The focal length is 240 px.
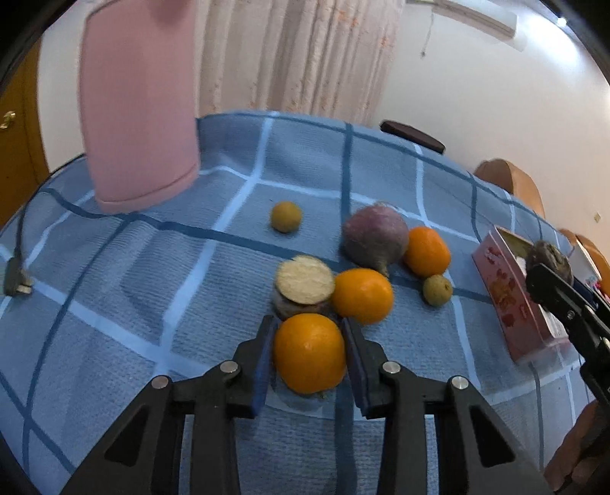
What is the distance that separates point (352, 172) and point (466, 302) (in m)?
0.19

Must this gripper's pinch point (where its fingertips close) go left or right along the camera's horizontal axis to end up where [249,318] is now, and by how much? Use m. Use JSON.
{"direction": "left", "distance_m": 0.034}

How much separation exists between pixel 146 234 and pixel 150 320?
0.281ft

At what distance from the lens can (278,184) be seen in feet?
0.82

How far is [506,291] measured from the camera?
0.17m

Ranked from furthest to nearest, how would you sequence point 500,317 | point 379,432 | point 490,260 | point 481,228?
point 481,228
point 490,260
point 500,317
point 379,432

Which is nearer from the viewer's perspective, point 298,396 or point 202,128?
point 298,396

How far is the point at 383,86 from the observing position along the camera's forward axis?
71.05 inches

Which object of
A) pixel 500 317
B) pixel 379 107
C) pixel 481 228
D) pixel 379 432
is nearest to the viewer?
pixel 379 432

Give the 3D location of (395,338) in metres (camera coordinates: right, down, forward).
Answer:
(0.059, 0.051, 0.144)

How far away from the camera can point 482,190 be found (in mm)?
283

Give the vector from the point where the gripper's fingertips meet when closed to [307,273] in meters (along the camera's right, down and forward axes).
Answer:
(0.001, -0.029, 0.002)

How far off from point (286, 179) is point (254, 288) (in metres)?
0.15

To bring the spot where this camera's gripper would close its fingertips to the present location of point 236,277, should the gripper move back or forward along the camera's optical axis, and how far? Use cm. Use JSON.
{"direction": "forward", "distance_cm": 2.3}

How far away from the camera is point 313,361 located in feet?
0.32

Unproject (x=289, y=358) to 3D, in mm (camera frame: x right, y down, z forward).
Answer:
(-8, 43, 98)

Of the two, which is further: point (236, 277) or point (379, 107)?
point (379, 107)

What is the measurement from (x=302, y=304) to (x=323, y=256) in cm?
6.9

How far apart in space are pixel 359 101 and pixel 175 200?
6.951 ft

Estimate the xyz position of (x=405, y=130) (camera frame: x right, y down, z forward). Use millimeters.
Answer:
(845, -1137, 1662)

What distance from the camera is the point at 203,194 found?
21.1 centimetres

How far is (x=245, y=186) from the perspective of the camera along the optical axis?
234mm

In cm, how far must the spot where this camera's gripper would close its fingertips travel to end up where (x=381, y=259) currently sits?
7.2

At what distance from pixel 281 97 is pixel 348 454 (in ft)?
4.53

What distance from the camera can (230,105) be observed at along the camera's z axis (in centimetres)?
86.0

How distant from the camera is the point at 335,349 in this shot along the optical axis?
0.334 ft

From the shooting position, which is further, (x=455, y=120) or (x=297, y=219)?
(x=455, y=120)
